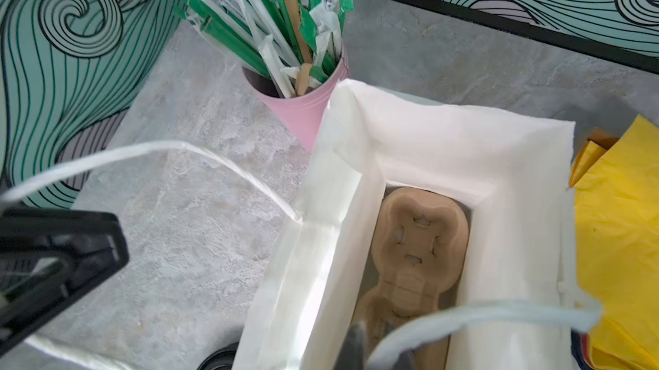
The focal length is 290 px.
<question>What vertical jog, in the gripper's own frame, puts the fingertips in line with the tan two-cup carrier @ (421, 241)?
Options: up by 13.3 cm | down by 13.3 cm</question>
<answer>down by 13.3 cm</answer>
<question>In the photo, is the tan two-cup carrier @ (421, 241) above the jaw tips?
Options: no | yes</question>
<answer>yes</answer>
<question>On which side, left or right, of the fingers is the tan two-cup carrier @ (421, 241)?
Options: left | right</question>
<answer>right</answer>
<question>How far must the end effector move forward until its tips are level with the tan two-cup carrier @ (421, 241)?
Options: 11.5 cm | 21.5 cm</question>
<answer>21.5 cm</answer>
